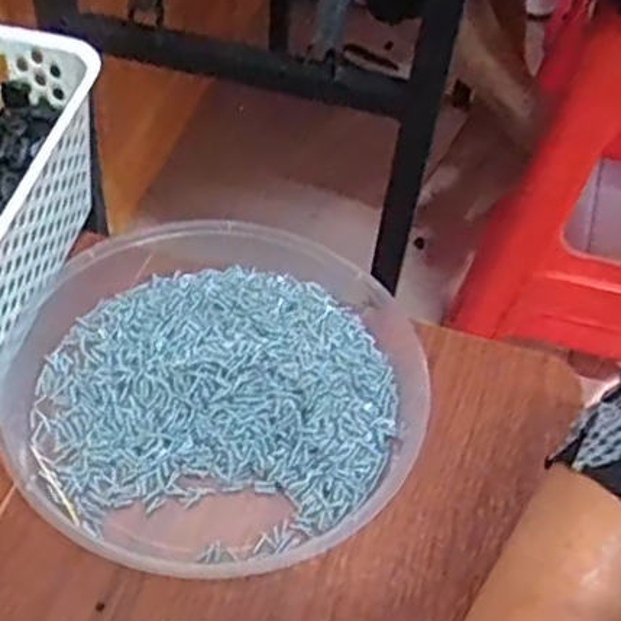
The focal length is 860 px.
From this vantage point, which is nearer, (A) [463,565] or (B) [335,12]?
(A) [463,565]

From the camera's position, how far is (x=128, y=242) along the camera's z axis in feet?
1.757

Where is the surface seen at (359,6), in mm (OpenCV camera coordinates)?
(39, -258, 776)

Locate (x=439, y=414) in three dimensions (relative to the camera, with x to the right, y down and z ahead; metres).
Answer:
(0.074, 0.062, 0.511)

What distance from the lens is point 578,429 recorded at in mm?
382

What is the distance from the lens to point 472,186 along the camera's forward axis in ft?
4.319

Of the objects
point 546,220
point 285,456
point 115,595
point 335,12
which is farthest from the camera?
point 546,220

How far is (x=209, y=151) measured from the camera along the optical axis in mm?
1668

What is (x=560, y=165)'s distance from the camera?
48.77 inches

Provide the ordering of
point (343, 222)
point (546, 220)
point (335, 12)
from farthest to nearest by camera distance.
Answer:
point (343, 222), point (546, 220), point (335, 12)

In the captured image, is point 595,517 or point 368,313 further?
point 368,313

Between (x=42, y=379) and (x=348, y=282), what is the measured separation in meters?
0.194

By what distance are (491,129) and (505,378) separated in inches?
32.96

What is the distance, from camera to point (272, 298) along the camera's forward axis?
1.702ft

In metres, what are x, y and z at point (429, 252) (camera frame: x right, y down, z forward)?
(0.192, -0.092, 1.476)

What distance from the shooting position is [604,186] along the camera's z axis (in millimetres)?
1662

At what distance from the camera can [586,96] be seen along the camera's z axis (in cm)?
106.9

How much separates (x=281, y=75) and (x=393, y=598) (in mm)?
494

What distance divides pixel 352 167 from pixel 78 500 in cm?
118.7

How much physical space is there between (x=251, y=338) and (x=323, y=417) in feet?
0.203

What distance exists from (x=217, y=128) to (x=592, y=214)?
0.743 meters

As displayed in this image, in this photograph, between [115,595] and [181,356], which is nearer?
[115,595]

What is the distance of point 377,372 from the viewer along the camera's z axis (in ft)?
1.661
